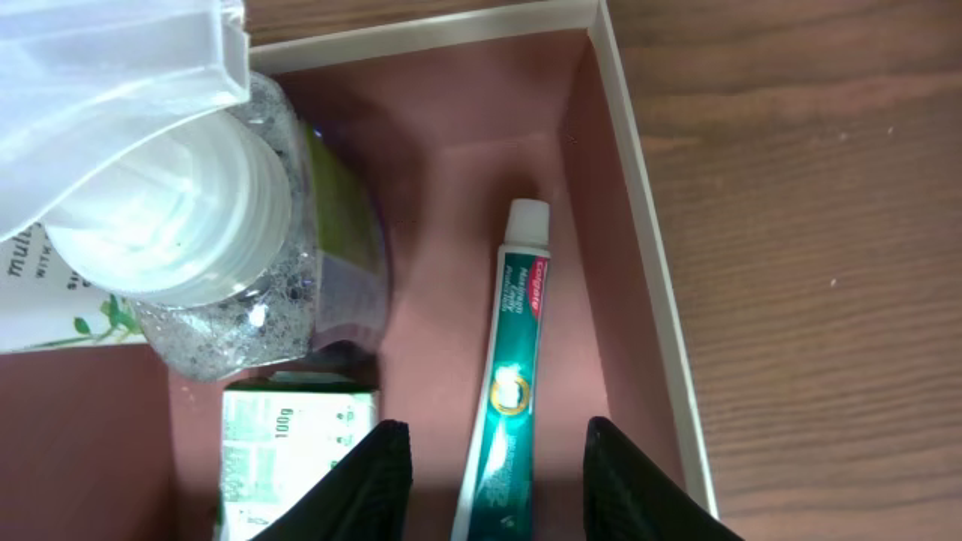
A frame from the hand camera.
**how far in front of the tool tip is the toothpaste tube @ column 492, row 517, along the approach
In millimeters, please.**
55

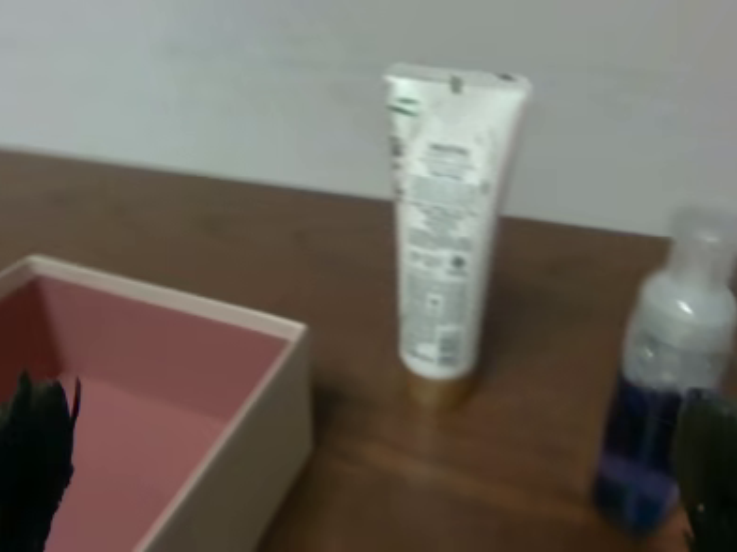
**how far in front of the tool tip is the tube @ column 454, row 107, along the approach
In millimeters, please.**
237

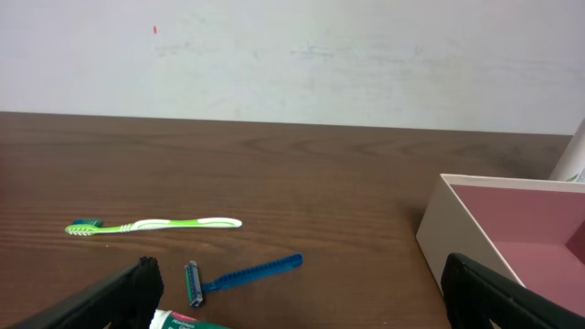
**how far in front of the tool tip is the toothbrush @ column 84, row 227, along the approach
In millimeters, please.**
192

